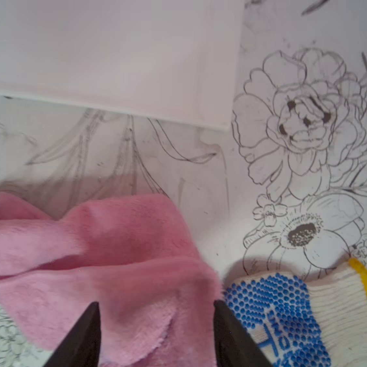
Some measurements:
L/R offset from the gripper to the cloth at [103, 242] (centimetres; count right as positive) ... -3.5
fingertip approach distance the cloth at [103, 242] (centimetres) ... 4.9
